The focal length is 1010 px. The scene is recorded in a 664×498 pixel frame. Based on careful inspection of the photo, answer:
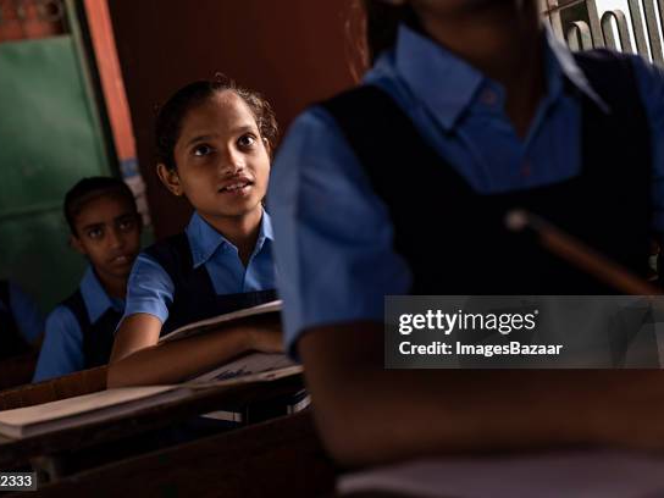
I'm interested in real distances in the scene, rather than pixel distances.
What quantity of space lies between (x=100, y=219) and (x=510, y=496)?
3151 mm

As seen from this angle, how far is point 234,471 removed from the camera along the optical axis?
155 cm

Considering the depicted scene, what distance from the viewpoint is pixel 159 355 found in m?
1.72

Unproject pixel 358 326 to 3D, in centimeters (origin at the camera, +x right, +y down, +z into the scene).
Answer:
(2, 7, 87)

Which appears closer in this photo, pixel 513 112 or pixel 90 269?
pixel 513 112

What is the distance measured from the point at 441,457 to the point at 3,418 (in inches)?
35.6

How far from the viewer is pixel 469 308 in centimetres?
101

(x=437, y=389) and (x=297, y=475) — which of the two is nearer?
(x=437, y=389)

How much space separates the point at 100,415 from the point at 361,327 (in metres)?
0.73

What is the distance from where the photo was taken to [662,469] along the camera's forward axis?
0.73 meters

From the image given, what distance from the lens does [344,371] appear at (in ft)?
2.78

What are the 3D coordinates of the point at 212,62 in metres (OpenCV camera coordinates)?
(-0.51, -0.80, 4.33)

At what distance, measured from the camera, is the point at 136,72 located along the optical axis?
4.95 metres

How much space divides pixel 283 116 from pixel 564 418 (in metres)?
3.27

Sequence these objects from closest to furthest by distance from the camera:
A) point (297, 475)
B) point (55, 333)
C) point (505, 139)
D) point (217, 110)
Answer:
1. point (505, 139)
2. point (297, 475)
3. point (217, 110)
4. point (55, 333)

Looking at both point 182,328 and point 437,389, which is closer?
point 437,389

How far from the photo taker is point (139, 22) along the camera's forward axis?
481 cm

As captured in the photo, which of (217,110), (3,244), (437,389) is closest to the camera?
(437,389)

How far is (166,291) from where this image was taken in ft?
7.31

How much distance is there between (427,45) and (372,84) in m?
0.07

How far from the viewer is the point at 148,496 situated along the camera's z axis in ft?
4.81

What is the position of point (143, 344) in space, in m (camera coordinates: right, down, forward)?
(-0.39, 0.20, 2.09)

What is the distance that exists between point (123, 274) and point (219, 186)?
1.37 m
